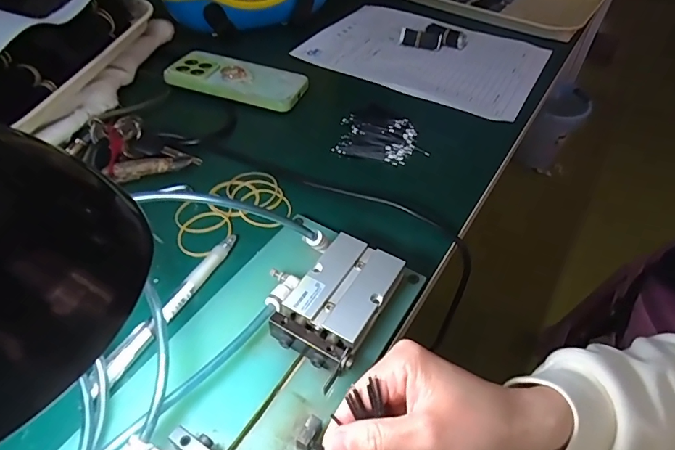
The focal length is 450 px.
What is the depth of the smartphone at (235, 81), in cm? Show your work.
Edge pixels: (169, 65), (302, 96)
Physical span parallel to the image plane ≈ 15.8 cm
Apparent span = √((302 - 169)² + (96 - 65)²) = 137 px
Distance from the camera = focal length · physical span / apparent span = 450 · 15.8 / 137 = 51.9 cm
